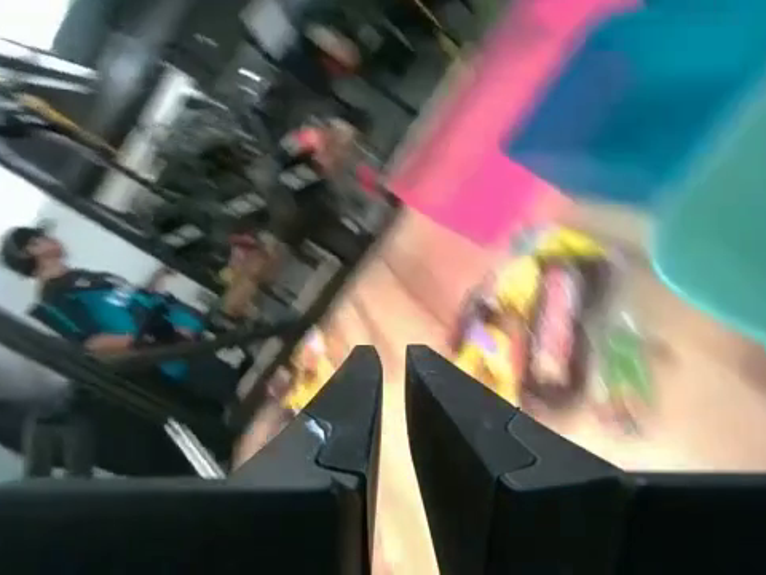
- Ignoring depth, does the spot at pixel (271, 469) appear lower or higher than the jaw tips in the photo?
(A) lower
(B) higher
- (A)
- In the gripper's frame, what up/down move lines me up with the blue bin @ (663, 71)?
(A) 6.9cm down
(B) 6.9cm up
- (B)
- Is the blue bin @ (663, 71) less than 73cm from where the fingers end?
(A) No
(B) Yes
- (B)
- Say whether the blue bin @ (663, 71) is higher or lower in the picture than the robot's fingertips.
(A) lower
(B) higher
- (B)
